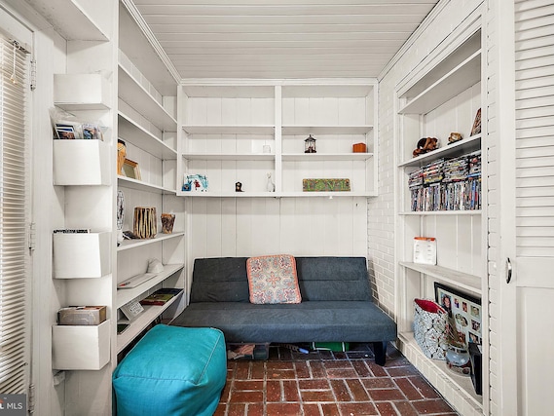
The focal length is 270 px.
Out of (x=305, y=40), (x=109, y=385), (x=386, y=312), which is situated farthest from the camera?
(x=386, y=312)

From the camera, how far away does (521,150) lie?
131cm

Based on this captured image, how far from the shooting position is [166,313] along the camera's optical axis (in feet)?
9.06

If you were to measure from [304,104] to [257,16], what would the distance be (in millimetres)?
1199

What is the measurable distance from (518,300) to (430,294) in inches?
41.7

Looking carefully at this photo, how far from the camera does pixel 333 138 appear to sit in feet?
9.69

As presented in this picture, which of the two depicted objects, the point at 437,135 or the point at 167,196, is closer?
the point at 437,135

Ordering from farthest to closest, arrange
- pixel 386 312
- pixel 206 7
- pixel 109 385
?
pixel 386 312, pixel 206 7, pixel 109 385

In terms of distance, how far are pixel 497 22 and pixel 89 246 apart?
2.25m

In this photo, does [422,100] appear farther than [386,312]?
No

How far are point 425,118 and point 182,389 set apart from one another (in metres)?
2.63

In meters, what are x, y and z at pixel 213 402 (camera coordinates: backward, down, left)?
(-1.66, 1.19, 0.39)

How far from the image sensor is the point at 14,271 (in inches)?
46.7

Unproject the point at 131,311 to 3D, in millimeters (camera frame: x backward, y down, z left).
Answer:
(-1981, 756, 1066)

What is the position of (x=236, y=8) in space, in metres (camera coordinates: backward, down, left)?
(-1.75, -1.28, 0.27)

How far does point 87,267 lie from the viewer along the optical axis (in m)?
1.33

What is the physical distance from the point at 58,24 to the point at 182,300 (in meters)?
2.41

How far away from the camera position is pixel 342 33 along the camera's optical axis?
2016 mm

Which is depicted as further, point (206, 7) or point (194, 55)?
point (194, 55)

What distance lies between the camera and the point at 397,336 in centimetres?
230

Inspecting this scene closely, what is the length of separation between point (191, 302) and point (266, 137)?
6.00ft

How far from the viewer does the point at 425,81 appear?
2.10 meters

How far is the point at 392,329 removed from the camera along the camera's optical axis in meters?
2.15
